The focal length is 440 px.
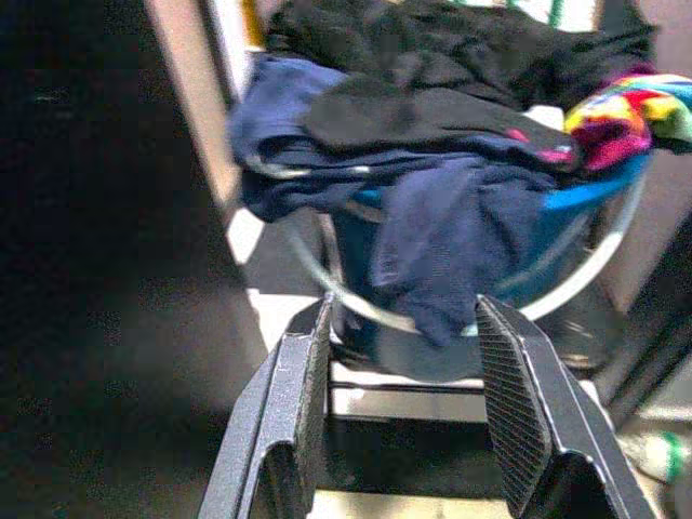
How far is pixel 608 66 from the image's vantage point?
0.35 metres

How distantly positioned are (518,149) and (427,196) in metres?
0.07

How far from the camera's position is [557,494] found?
0.07 metres

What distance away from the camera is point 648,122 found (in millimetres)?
299

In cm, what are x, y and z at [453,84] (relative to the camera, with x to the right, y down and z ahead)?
(8.9, -14.8, 37.3)

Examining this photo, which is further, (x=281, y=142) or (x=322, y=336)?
(x=281, y=142)

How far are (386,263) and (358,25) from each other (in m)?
0.24

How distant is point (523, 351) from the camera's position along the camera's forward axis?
82 mm

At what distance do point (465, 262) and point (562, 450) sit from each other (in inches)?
7.70

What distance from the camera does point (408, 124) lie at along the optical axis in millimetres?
295

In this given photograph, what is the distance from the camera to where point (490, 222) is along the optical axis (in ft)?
0.86

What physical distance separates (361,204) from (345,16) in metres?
0.20

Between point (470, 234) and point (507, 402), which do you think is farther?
point (470, 234)

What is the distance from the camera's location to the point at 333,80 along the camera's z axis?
12.85 inches

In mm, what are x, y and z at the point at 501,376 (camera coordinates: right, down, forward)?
(32, 25, 91)

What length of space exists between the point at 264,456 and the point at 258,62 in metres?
0.33

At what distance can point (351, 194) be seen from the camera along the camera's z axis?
28.6 cm

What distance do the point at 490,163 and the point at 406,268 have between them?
90 mm

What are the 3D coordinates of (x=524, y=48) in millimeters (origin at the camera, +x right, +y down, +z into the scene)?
(167, -200, 415)

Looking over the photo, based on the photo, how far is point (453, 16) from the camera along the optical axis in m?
0.44
